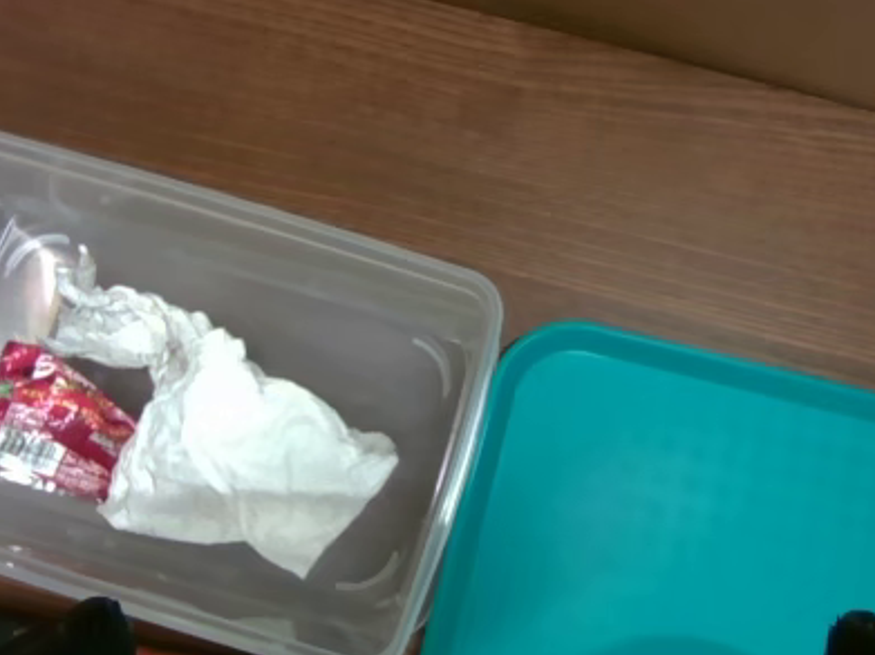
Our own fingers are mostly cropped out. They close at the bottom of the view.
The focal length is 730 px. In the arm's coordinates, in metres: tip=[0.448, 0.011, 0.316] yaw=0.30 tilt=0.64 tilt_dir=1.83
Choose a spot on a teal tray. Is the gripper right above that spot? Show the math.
Teal tray: pixel (719, 499)
Spot straight below the gripper: (458, 545)
Offset right in the image ≈ 0.148 m
Offset up in the image ≈ 0.026 m
Image right, in the arm's axes = (cos(yaw), sin(yaw)) = (cos(0.30), sin(0.30)) = (0.955, 0.296)
Image up, in the arm's axes = (-sin(yaw), cos(yaw)) = (-0.296, 0.955)
Move = offset right · image right + offset up · image up = 0.148 · (0.955, 0.296) + 0.026 · (-0.296, 0.955) = (0.134, 0.069) m
Target = tip + move = (0.448, 0.011) + (0.134, 0.069) = (0.582, 0.080) m
Length of the move = √(0.134² + 0.069²) = 0.151 m
Lined up (within 0.02 m)? 0.151 ≥ 0.02, so no
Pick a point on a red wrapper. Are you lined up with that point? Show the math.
Red wrapper: pixel (59, 428)
Spot straight below the gripper: (458, 545)
Offset right in the image ≈ -0.211 m
Offset up in the image ≈ 0.058 m
Image right, in the arm's axes = (cos(yaw), sin(yaw)) = (cos(0.30), sin(0.30)) = (0.955, 0.296)
Image up, in the arm's axes = (-sin(yaw), cos(yaw)) = (-0.296, 0.955)
Move = offset right · image right + offset up · image up = -0.211 · (0.955, 0.296) + 0.058 · (-0.296, 0.955) = (-0.219, -0.007) m
Target = tip + move = (0.448, 0.011) + (-0.219, -0.007) = (0.229, 0.004) m
Length of the move = √((-0.219)² + (-0.007)²) = 0.219 m
Lined up (within 0.02 m)? 0.219 ≥ 0.02, so no
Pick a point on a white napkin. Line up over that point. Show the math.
White napkin: pixel (247, 468)
Spot straight below the gripper: (458, 545)
Offset right in the image ≈ -0.110 m
Offset up in the image ≈ 0.038 m
Image right, in the arm's axes = (cos(yaw), sin(yaw)) = (cos(0.30), sin(0.30)) = (0.955, 0.296)
Image up, in the arm's axes = (-sin(yaw), cos(yaw)) = (-0.296, 0.955)
Move = offset right · image right + offset up · image up = -0.110 · (0.955, 0.296) + 0.038 · (-0.296, 0.955) = (-0.116, 0.004) m
Target = tip + move = (0.448, 0.011) + (-0.116, 0.004) = (0.332, 0.015) m
Length of the move = √((-0.116)² + 0.004²) = 0.116 m
Already lined up (within 0.02 m)? 0.116 ≥ 0.02, so no
